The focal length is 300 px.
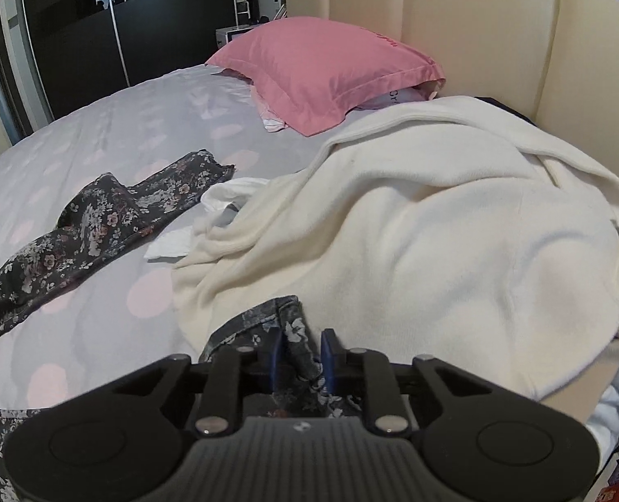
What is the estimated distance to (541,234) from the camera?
0.123 m

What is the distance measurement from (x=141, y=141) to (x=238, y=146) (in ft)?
0.904

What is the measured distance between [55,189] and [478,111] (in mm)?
786

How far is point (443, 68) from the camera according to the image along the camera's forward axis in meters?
0.644

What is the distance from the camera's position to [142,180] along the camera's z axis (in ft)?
1.624

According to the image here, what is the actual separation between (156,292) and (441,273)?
303mm

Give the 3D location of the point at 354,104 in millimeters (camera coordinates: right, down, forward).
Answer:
(104, -334, 639)

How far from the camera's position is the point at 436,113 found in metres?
0.170

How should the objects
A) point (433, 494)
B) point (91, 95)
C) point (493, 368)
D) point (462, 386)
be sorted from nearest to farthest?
point (433, 494), point (462, 386), point (493, 368), point (91, 95)

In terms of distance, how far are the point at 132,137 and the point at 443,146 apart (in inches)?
29.80

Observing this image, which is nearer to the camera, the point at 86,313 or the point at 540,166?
the point at 540,166

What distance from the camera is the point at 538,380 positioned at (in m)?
0.102

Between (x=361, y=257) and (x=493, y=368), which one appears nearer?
(x=493, y=368)

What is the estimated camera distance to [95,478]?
0.105 feet

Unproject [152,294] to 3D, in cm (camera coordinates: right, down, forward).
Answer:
(-18.1, 4.9, 32.0)

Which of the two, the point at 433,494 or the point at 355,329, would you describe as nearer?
the point at 433,494

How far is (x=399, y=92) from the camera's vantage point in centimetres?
68.9

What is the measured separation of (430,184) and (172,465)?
0.166 m

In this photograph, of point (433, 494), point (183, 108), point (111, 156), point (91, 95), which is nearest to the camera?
point (433, 494)

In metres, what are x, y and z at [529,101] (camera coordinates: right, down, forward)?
(0.459, -0.316, 0.462)

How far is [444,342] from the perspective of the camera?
135 millimetres

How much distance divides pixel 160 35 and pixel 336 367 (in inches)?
98.64

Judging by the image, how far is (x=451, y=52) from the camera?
23.40 inches
